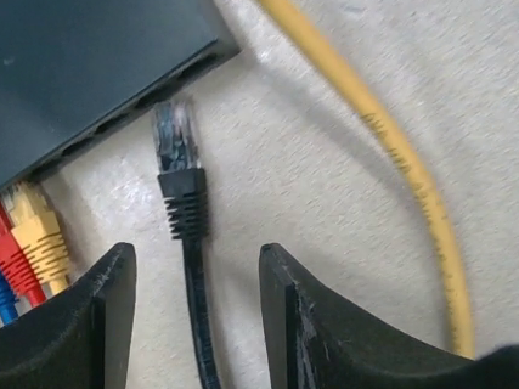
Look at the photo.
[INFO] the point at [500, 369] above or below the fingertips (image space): Below
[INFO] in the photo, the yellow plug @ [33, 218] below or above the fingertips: Above
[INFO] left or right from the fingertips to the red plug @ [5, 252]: Left
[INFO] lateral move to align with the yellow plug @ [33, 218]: 2.1 inches left
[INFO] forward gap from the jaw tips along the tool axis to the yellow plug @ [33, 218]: 1.3 inches
